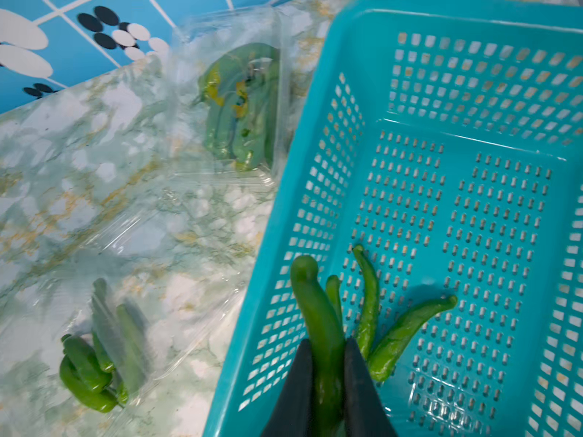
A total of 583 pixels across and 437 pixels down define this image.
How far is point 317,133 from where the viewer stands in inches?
7.10

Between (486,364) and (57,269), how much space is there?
514 millimetres

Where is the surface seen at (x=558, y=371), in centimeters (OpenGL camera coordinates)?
(21.0, -11.3, -17.1)

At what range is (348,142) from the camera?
22.6 cm

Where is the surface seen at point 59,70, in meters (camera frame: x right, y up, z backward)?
(-0.350, 0.211, -0.413)

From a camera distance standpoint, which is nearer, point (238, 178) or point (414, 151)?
point (414, 151)

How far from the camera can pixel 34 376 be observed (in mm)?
356

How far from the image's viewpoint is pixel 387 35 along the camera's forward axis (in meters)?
0.18

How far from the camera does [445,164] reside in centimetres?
23.2

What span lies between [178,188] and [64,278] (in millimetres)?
193

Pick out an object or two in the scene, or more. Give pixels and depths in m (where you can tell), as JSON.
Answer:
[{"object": "basket", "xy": [505, 87], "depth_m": 0.172}, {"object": "small green pepper", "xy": [312, 299]}]

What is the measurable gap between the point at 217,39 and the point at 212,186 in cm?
19.0

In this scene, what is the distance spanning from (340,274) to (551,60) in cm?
22.6

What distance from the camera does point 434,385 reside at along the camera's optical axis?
21.5 cm

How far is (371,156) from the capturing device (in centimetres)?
25.5

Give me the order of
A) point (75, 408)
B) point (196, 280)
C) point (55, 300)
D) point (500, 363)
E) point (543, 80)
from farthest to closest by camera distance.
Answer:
point (55, 300) → point (75, 408) → point (196, 280) → point (500, 363) → point (543, 80)

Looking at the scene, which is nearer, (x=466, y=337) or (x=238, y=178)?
(x=466, y=337)

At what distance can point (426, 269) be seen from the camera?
8.92 inches
